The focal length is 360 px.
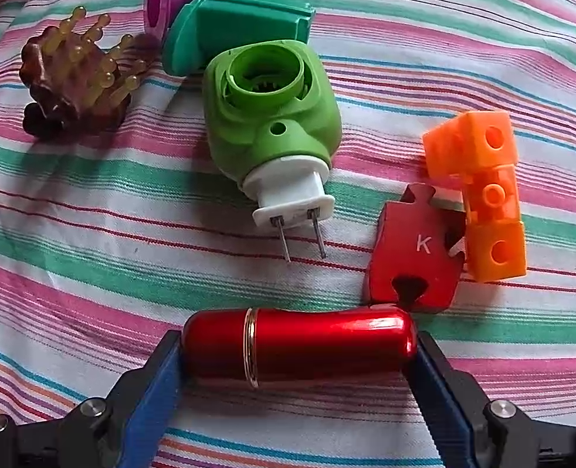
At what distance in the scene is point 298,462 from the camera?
0.344ft

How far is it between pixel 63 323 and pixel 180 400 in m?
0.06

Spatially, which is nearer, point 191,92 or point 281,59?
point 281,59

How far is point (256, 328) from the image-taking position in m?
0.10

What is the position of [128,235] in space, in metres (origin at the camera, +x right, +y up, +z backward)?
(-0.065, -0.001, -0.138)

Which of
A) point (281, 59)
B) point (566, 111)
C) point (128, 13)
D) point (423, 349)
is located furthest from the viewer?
point (128, 13)

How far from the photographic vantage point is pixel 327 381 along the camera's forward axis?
0.327ft

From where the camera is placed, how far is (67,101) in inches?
4.72

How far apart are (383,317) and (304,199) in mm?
44

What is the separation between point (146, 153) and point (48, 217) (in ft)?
0.19

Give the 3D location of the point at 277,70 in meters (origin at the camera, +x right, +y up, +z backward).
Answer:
(-0.004, 0.061, -0.124)

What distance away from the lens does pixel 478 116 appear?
0.10 metres

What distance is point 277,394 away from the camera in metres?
0.11

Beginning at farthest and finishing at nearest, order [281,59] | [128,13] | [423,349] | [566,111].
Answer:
[128,13]
[566,111]
[281,59]
[423,349]

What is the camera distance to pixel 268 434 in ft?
0.36

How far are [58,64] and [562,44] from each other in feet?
0.97

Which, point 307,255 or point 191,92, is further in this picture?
point 191,92

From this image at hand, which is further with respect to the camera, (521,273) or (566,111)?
(566,111)

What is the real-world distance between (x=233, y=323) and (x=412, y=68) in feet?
0.49

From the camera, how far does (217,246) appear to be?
0.443 feet

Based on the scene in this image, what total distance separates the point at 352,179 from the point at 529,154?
3.69 inches

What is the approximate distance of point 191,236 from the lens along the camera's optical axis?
0.14m

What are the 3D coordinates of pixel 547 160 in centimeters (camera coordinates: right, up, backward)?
(12.8, 3.7, -14.2)
